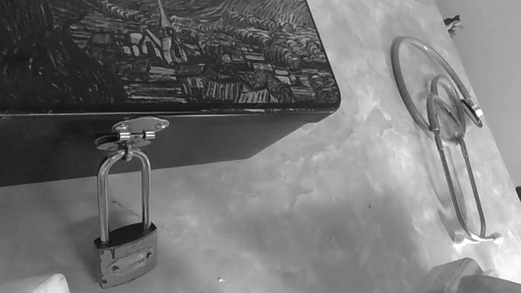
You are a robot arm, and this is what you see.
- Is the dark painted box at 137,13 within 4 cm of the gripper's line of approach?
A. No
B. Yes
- A. No
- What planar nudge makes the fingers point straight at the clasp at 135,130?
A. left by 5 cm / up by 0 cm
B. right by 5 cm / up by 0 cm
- A. left by 5 cm / up by 0 cm
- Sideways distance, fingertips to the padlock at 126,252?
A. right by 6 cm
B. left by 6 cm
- B. left by 6 cm
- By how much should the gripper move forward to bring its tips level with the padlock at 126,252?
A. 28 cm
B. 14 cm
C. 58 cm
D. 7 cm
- D. 7 cm
